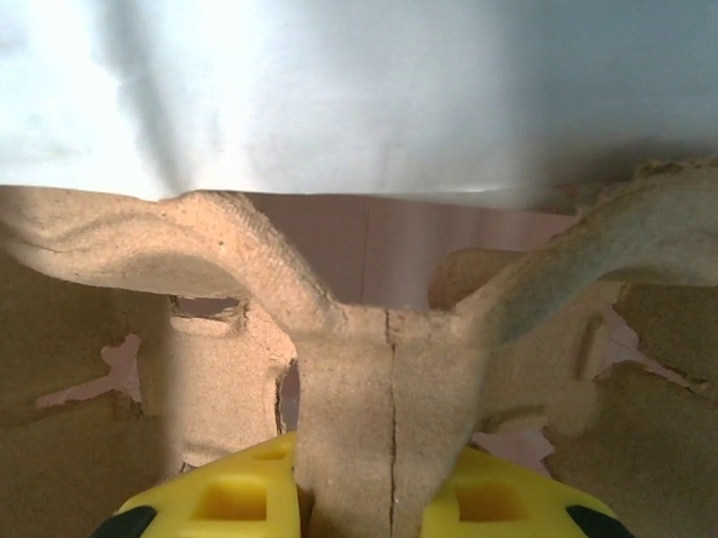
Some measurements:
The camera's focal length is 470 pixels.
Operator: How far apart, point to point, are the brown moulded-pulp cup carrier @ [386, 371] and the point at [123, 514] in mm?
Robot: 39 millimeters
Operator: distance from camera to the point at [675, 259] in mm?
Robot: 76 millimeters
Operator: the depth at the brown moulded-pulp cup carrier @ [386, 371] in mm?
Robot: 61 millimeters
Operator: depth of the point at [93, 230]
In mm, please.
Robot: 69 millimeters
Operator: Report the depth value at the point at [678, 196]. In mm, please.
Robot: 61 millimeters
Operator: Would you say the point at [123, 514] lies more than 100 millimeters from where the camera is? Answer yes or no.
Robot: no
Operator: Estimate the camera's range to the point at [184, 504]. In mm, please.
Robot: 62 millimeters
